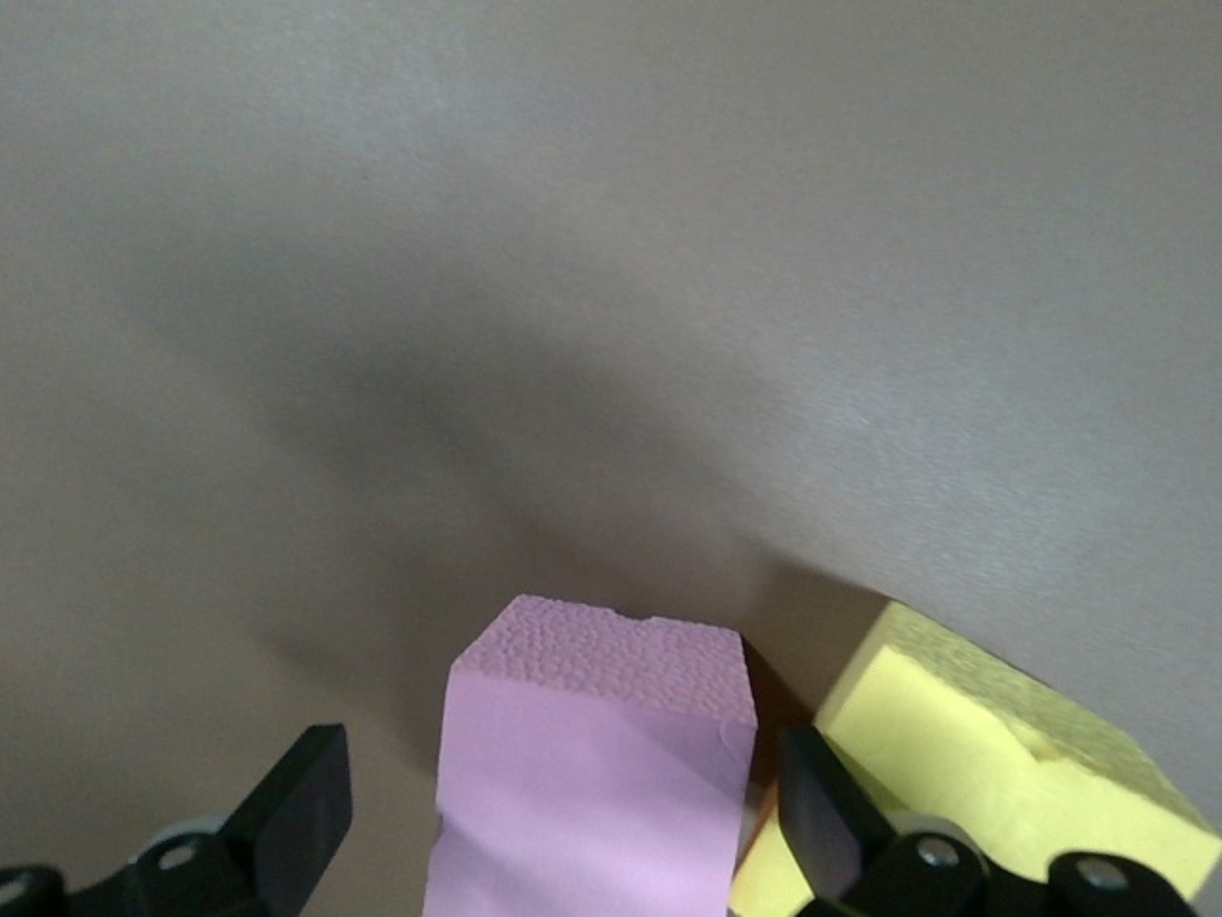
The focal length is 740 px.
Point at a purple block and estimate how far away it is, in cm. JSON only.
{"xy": [600, 726], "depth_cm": 13.7}
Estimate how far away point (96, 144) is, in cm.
20.1
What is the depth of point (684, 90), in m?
0.183
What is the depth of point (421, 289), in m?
0.195
